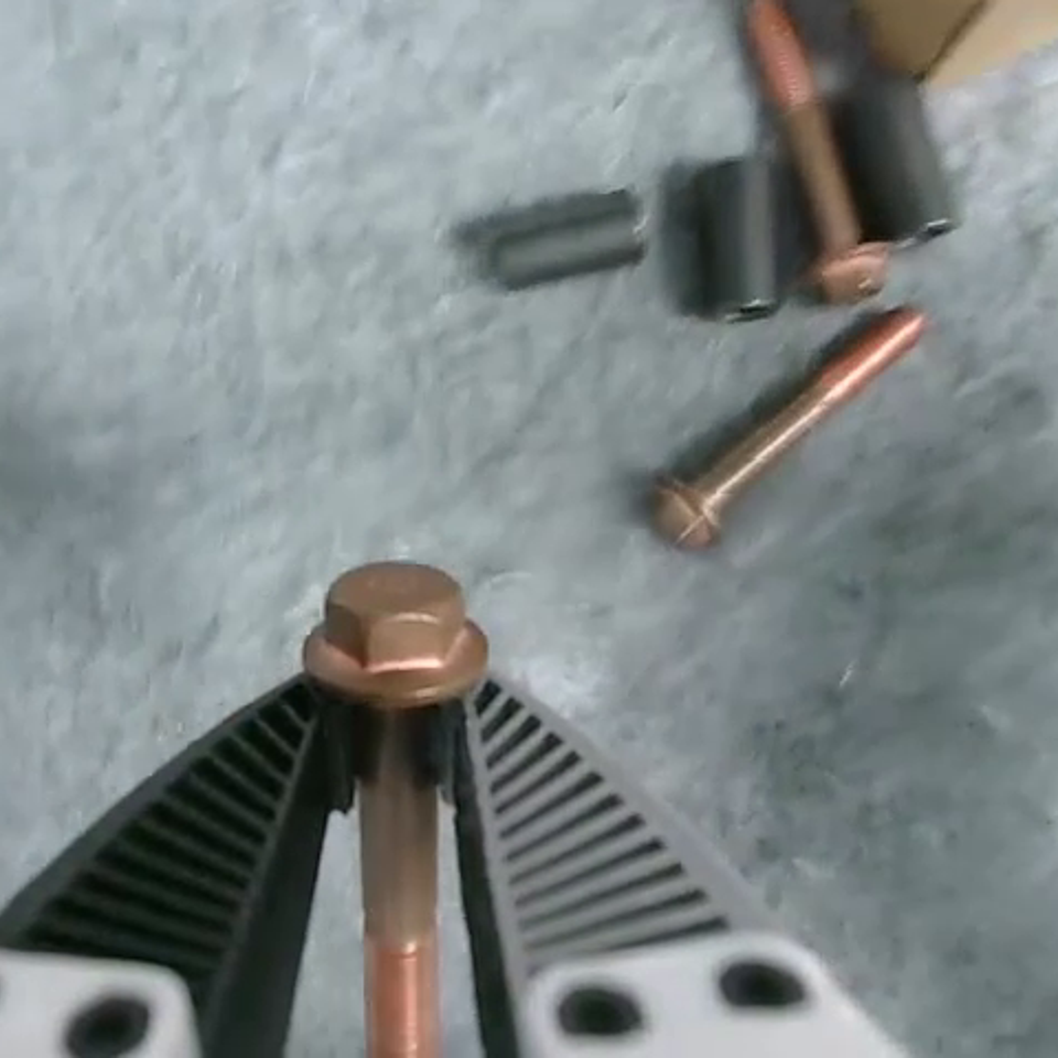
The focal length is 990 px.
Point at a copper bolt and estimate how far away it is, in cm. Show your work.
Location: (691, 508)
Endpoints: (665, 534), (895, 309)
Apparent size = sqrt((895 - 665)**2 + (534 - 309)**2) = 322 px
Physical size ~ 7.4 cm
Depth = focal length * physical size / apparent size = 990 * 7.4 / 322 = 22.8 cm
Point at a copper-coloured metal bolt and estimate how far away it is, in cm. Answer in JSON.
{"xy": [851, 265], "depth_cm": 21.9}
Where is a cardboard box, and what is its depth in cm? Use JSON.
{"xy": [944, 42], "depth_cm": 20.4}
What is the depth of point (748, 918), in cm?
8.1
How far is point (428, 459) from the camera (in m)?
0.246
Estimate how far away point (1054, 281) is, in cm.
22.6
